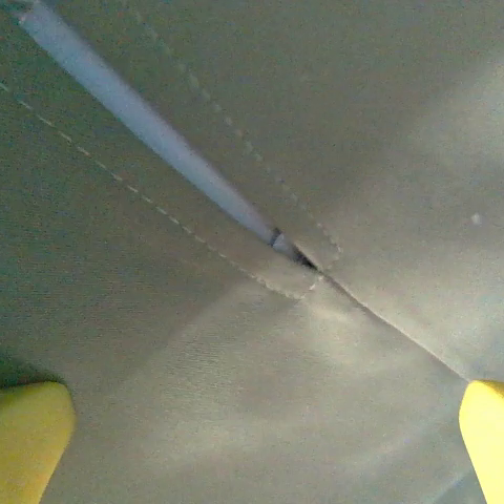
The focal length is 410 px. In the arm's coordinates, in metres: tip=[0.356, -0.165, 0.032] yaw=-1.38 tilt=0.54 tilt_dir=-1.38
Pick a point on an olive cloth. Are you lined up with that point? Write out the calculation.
Olive cloth: at (357, 137)
Where the gripper would land: (220, 352)
Offset right in the picture ≈ 0.040 m
Offset up in the picture ≈ 0.052 m
Picture right, in the arm's axes = (cos(yaw), sin(yaw)) = (cos(-1.38), sin(-1.38)) = (0.190, -0.982)
Picture up, in the arm's axes = (-sin(yaw), cos(yaw)) = (0.982, 0.190)
Move = offset right · picture right + offset up · picture up = 0.040 · (0.190, -0.982) + 0.052 · (0.982, 0.190) = (0.059, -0.029) m
Goal = tip + move = (0.356, -0.165) + (0.059, -0.029) = (0.415, -0.194) m
Distance to move = √(0.059² + (-0.029)²) = 0.066 m
Lined up (within 0.02 m)? 0.066 ≥ 0.02, so no
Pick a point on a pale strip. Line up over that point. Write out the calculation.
Pale strip: at (143, 120)
Where the gripper would land: (220, 352)
Offset right in the picture ≈ -0.013 m
Offset up in the picture ≈ 0.061 m
Picture right, in the arm's axes = (cos(yaw), sin(yaw)) = (cos(-1.38), sin(-1.38)) = (0.190, -0.982)
Picture up, in the arm's axes = (-sin(yaw), cos(yaw)) = (0.982, 0.190)
Move = offset right · picture right + offset up · picture up = -0.013 · (0.190, -0.982) + 0.061 · (0.982, 0.190) = (0.057, 0.024) m
Goal = tip + move = (0.356, -0.165) + (0.057, 0.024) = (0.413, -0.141) m
Distance to move = √(0.057² + 0.024²) = 0.062 m
Already lined up (within 0.02 m)? 0.062 ≥ 0.02, so no
